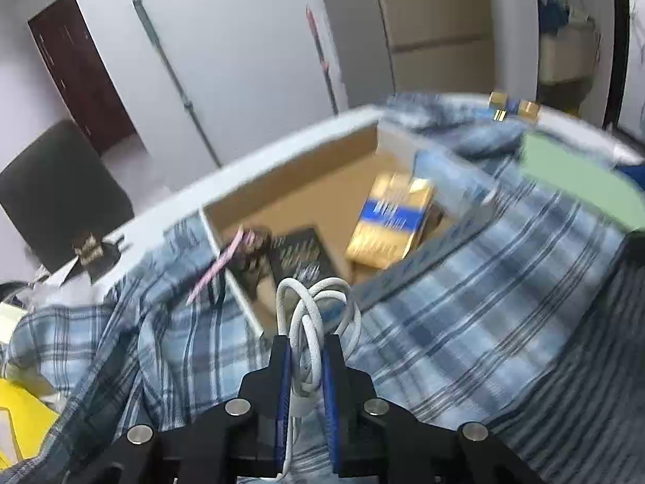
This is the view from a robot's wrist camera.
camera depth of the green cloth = 12.4 cm.
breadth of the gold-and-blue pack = 5.5 cm.
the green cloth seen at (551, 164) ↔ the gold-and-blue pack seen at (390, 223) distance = 15.0 cm.
